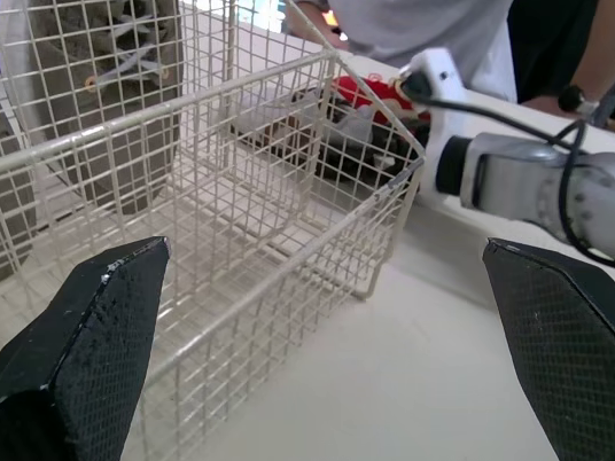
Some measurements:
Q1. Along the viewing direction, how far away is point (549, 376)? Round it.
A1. Point (549, 376) appears at a camera distance of 3 inches.

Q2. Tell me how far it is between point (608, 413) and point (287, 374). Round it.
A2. The distance of point (608, 413) from point (287, 374) is about 8 inches.

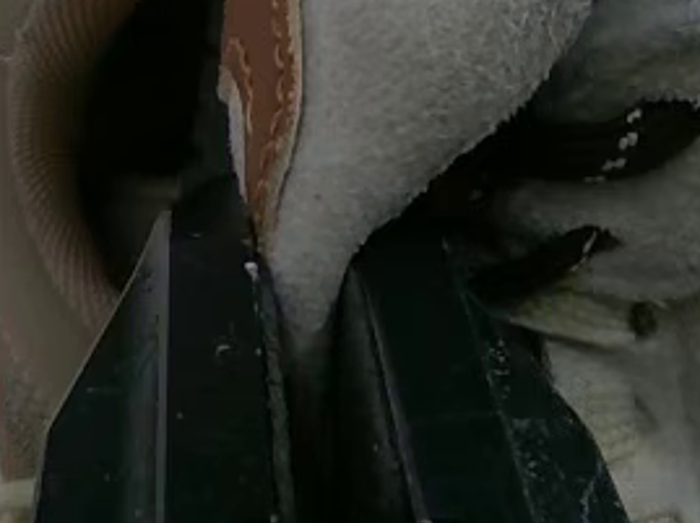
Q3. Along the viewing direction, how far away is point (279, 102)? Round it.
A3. Point (279, 102) appears at a camera distance of 3 inches.

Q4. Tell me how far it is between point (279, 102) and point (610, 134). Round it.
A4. The distance of point (279, 102) from point (610, 134) is about 1 inch.

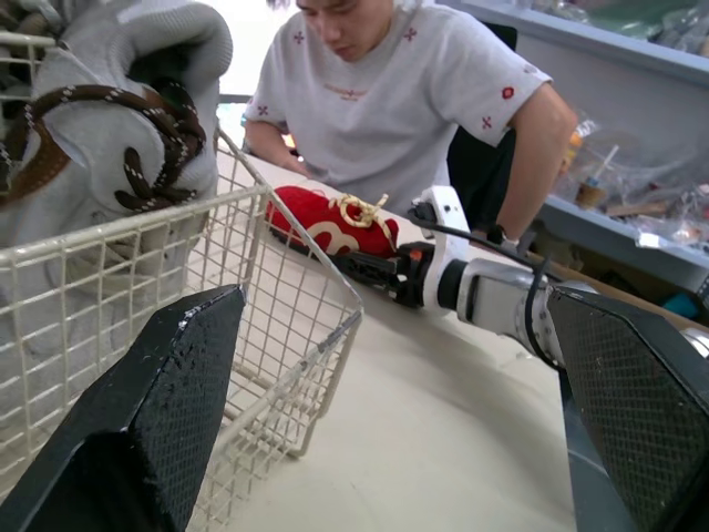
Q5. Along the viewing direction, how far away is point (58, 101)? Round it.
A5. Point (58, 101) appears at a camera distance of 5 inches.

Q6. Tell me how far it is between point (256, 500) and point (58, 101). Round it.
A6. The distance of point (256, 500) from point (58, 101) is about 8 inches.

